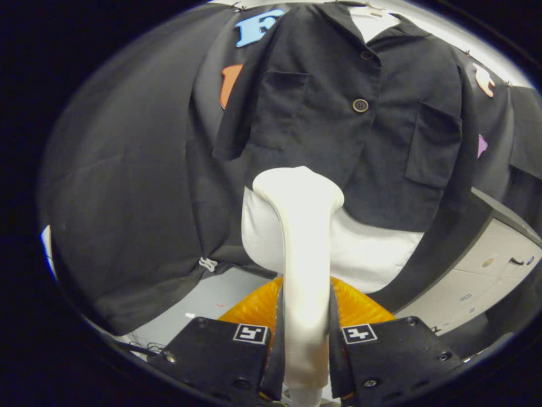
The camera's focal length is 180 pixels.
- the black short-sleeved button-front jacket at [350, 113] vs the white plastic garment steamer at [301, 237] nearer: the white plastic garment steamer
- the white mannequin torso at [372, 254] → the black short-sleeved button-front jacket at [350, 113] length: 263 mm
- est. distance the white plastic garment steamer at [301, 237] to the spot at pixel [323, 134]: 180 mm
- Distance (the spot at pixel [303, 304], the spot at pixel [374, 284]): 281 mm
